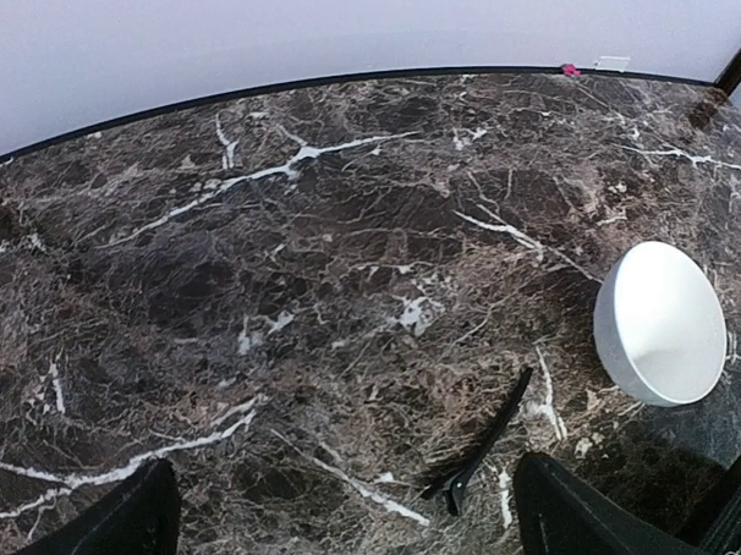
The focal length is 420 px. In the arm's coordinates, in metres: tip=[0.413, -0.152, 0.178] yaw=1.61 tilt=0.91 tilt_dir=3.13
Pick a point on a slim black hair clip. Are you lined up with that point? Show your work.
Slim black hair clip: at (482, 445)
Spot straight below the gripper: (331, 475)
Error right in the image ~ 0.098 m
Error up in the image ~ 0.014 m
Image right, in the arm's axes = (cos(yaw), sin(yaw)) = (cos(1.61), sin(1.61)) = (-0.039, 0.999)
Image up, in the arm's axes = (-sin(yaw), cos(yaw)) = (-0.999, -0.039)
Move = error right * image right + error up * image up = 0.098 * (-0.039, 0.999) + 0.014 * (-0.999, -0.039) = (-0.018, 0.097) m
New position = tip + move = (0.413, -0.152) + (-0.018, 0.097) = (0.395, -0.055) m
Distance to move = sqrt((-0.018)**2 + 0.097**2) = 0.099 m
Lined up (within 0.02 m)? 0.099 >= 0.02, so no
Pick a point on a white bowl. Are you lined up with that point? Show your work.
White bowl: at (643, 298)
Spot straight below the gripper: (331, 475)
Error right in the image ~ 0.241 m
Error up in the image ~ 0.103 m
Image right, in the arm's axes = (cos(yaw), sin(yaw)) = (cos(1.61), sin(1.61)) = (-0.039, 0.999)
Image up, in the arm's axes = (-sin(yaw), cos(yaw)) = (-0.999, -0.039)
Move = error right * image right + error up * image up = 0.241 * (-0.039, 0.999) + 0.103 * (-0.999, -0.039) = (-0.112, 0.237) m
New position = tip + move = (0.413, -0.152) + (-0.112, 0.237) = (0.301, 0.085) m
Distance to move = sqrt((-0.112)**2 + 0.237**2) = 0.262 m
Lined up (within 0.02 m)? 0.262 >= 0.02, so no
